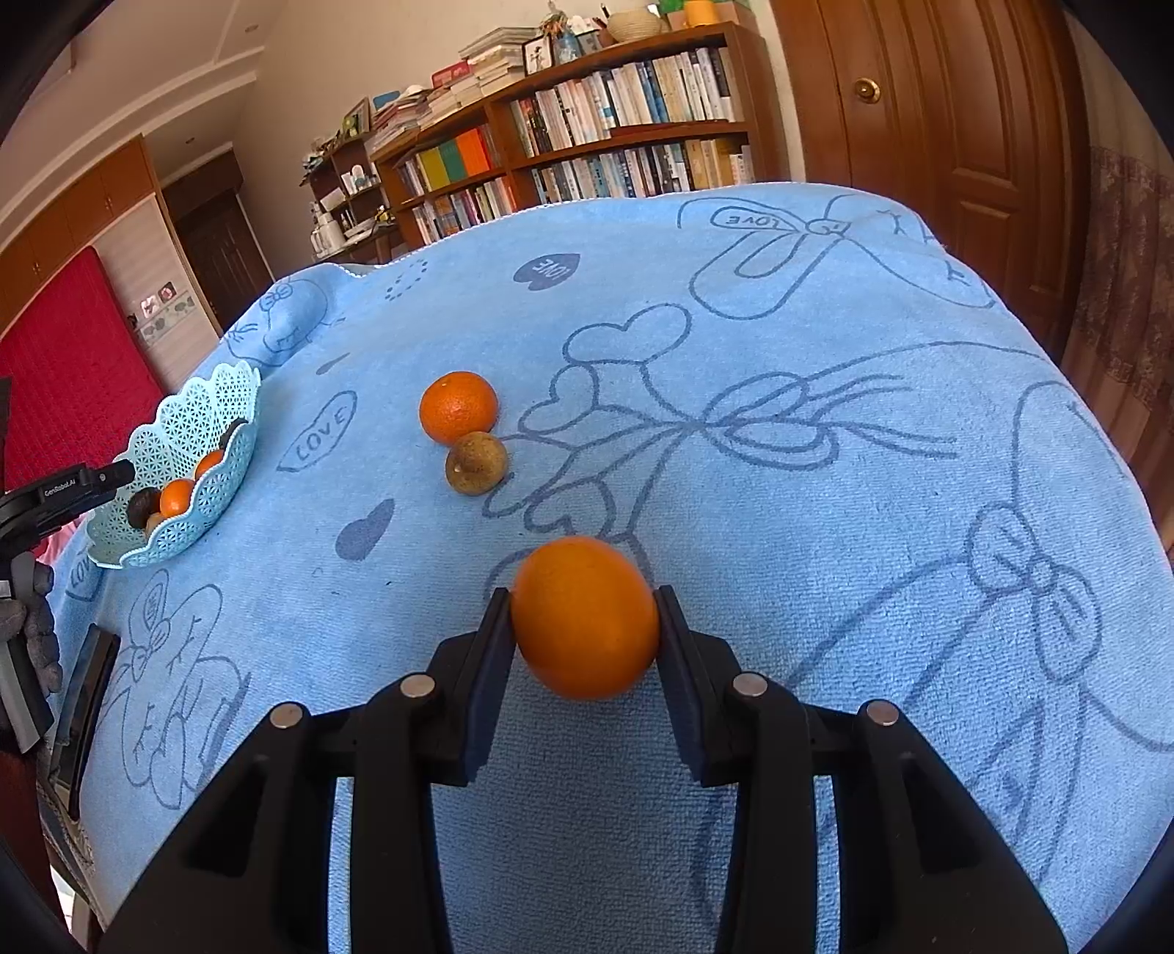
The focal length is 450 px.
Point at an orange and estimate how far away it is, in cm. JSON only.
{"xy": [585, 617], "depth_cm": 9.7}
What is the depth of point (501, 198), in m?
1.388
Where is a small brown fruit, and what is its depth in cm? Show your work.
Pixel: (478, 461)
Opposite edges: (452, 487), (499, 440)
Apparent size = sqrt((499 - 452)^2 + (487 - 440)^2) = 66 px
Physical size: about 2.8 cm
Distance = focal length * physical size / apparent size = 450 * 2.8 / 66 = 19.1 cm
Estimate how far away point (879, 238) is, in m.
0.264
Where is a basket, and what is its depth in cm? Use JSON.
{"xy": [210, 415], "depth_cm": 31.6}
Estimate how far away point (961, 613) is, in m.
0.100
